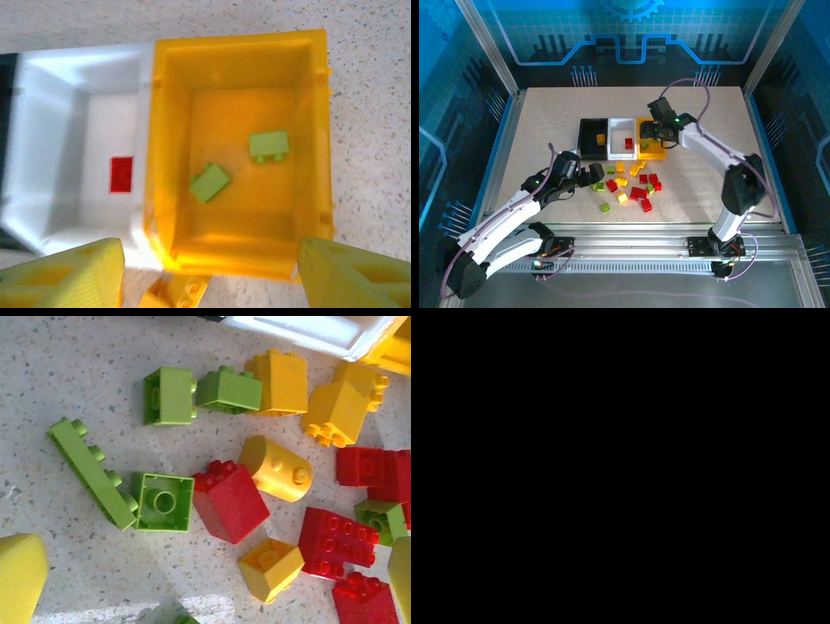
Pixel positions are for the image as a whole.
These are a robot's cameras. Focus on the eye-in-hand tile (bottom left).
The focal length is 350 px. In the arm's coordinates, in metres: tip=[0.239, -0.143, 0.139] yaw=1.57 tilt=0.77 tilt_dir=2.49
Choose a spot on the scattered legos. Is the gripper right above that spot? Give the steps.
Scattered legos: at (230, 502)
Spot straight below the gripper: (122, 511)
Error right in the picture ≈ 0.064 m
Error up in the picture ≈ 0.002 m
Picture right, in the arm's axes = (cos(yaw), sin(yaw)) = (cos(1.57), sin(1.57)) = (0.001, 1.000)
Picture up, in the arm's axes = (-sin(yaw), cos(yaw)) = (-1.000, 0.001)
Move = error right × picture right + error up × picture up = 0.064 × (0.001, 1.000) + 0.002 × (-1.000, 0.001) = (-0.002, 0.064) m
New position = tip + move = (0.239, -0.143) + (-0.002, 0.064) = (0.237, -0.079) m
Length of the move = √((-0.002)² + 0.064²) = 0.064 m
Lined up (within 0.02 m)? 0.064 ≥ 0.02, so no
